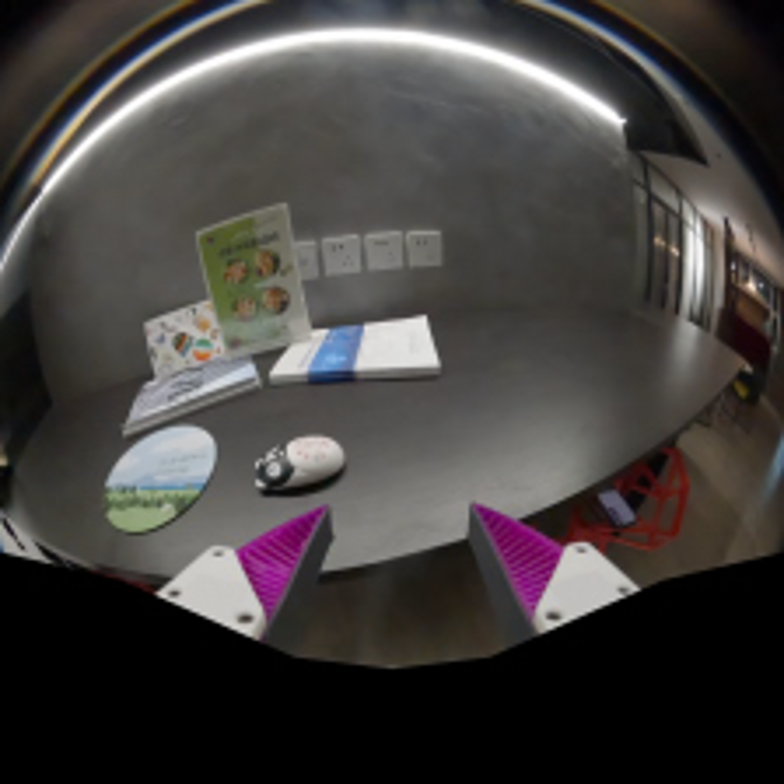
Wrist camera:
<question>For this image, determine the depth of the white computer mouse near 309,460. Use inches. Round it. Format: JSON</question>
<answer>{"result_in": 12}</answer>
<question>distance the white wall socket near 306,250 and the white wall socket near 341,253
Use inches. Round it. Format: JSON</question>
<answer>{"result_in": 3}</answer>
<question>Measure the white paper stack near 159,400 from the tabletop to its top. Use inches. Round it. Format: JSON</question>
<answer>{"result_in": 1}</answer>
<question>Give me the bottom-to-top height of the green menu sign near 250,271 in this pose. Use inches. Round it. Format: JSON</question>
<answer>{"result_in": 12}</answer>
